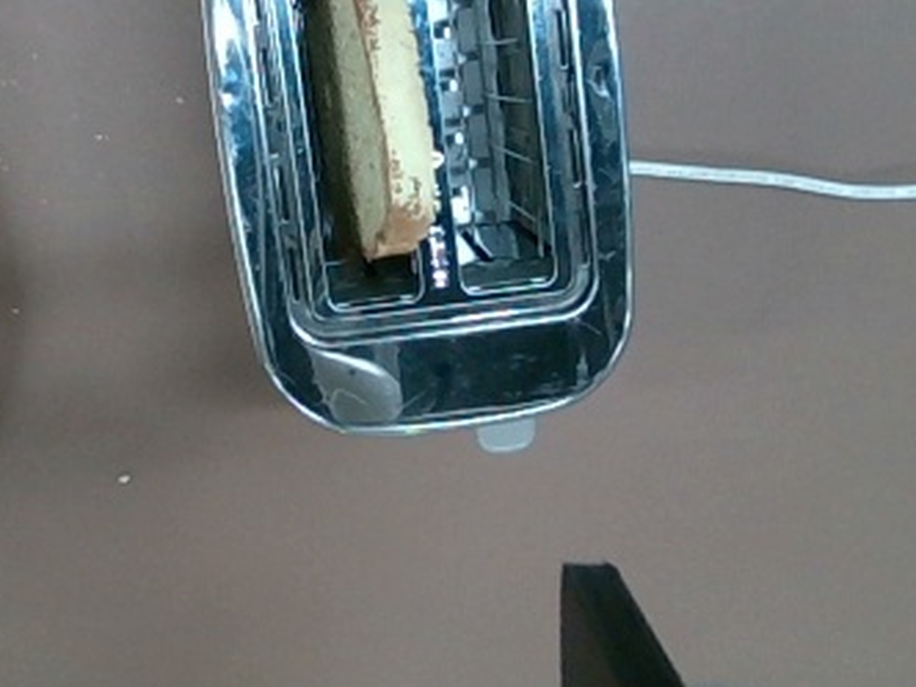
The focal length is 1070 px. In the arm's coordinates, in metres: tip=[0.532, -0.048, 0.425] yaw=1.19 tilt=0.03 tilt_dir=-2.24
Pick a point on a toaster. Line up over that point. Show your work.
Toaster: at (500, 346)
Spot straight below the gripper: (305, 281)
Error right in the image: about 0.076 m
Error up in the image: about -0.027 m
Image right, in the arm's axes = (cos(yaw), sin(yaw)) = (cos(1.19), sin(1.19)) = (0.372, 0.928)
Image up, in the arm's axes = (-sin(yaw), cos(yaw)) = (-0.928, 0.372)
Move = error right * image right + error up * image up = 0.076 * (0.372, 0.928) + (-0.027) * (-0.928, 0.372) = (0.053, 0.060) m
Goal = tip + move = (0.532, -0.048) + (0.053, 0.060) = (0.585, 0.012) m
Distance to move = sqrt(0.053^2 + 0.060^2) = 0.080 m
Lined up before the move (within 0.02 m)? 0.080 >= 0.02, so no
